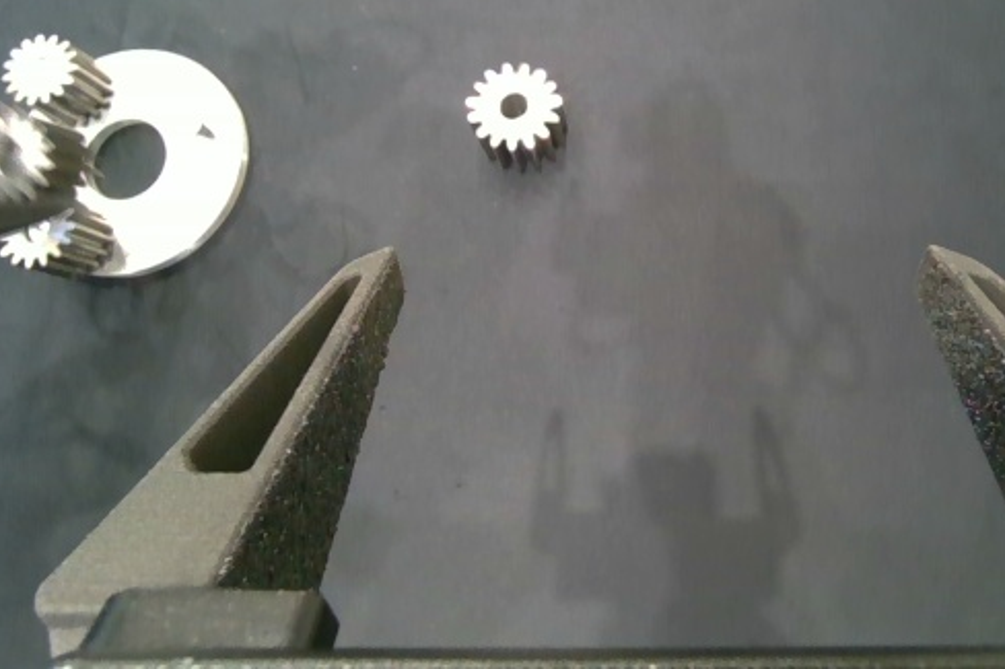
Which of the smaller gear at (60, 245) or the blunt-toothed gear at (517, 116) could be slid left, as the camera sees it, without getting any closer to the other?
The smaller gear
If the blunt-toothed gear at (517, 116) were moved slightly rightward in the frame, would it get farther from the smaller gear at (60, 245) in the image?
Yes
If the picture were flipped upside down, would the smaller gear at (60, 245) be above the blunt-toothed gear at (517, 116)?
Yes
